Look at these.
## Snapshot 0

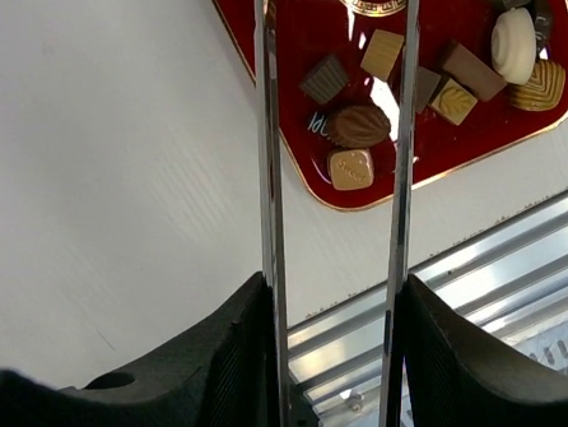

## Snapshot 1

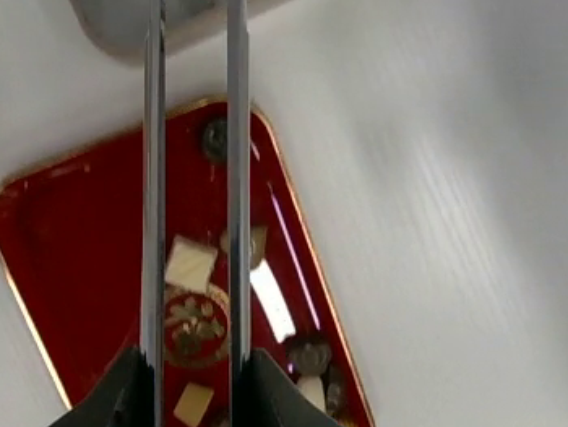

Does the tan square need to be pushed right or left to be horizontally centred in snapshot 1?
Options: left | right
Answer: right
